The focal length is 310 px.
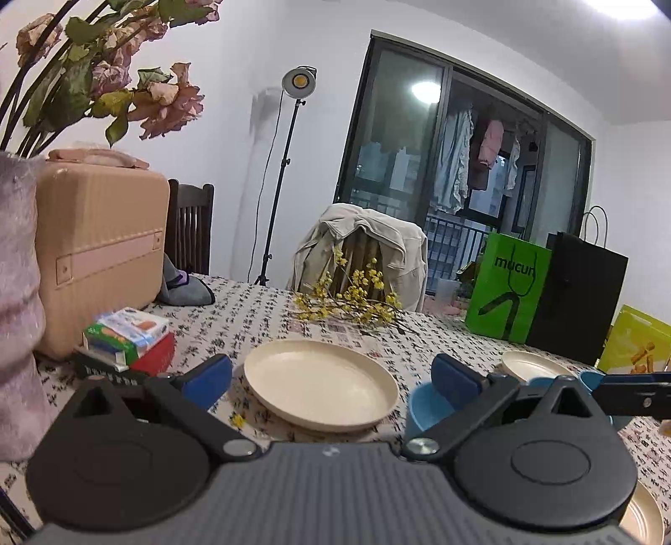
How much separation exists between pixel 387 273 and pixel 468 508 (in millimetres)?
1444

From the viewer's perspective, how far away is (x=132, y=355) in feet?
0.947

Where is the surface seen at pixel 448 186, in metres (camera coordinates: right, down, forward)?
(1.104, -0.883, 2.766)

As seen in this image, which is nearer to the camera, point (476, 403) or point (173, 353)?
point (476, 403)

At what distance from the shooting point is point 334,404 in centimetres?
38.3

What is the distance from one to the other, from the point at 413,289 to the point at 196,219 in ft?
3.351

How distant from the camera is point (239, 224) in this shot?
6.407ft

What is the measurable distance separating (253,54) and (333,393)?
1.669 m

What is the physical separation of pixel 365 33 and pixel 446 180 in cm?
156.8

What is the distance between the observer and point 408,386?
46.5cm

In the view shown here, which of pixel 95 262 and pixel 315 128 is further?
pixel 315 128

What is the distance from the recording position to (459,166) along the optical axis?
8.780 ft

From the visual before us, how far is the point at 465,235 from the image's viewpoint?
4.137 m

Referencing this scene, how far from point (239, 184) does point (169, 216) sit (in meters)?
1.033

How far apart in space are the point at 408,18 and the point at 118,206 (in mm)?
2618

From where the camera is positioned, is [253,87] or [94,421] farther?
[253,87]

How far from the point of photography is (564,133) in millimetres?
2189

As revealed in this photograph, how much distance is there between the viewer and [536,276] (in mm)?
730

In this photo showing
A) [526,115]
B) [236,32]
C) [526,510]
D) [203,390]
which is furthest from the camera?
[526,115]

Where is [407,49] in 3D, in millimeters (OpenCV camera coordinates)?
(585, -1801, 1925)

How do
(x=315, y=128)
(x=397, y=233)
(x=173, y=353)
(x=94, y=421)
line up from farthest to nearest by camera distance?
(x=315, y=128) → (x=397, y=233) → (x=173, y=353) → (x=94, y=421)

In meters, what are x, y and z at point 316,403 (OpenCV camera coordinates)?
(-0.021, 0.158, 0.375)

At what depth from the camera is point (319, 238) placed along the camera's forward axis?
140.8 cm
